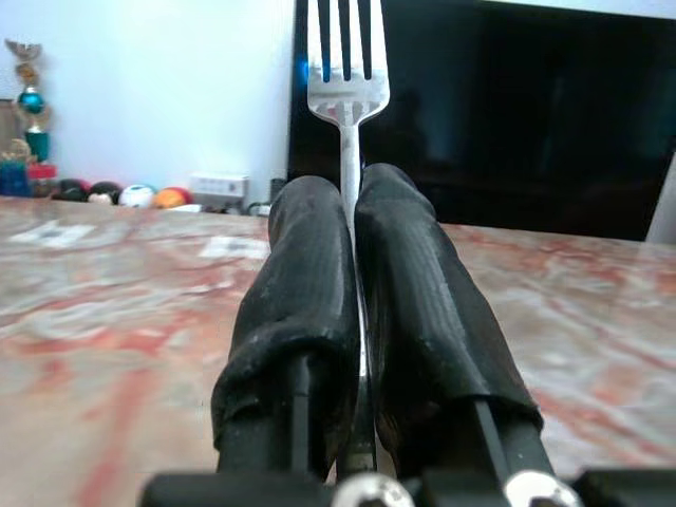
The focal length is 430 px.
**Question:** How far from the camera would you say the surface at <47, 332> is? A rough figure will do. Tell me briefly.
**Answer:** The depth is 42 cm.

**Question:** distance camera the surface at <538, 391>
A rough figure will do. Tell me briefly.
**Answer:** 38 cm or so.

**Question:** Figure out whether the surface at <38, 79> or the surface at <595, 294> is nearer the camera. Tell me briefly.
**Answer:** Closer: the surface at <595, 294>

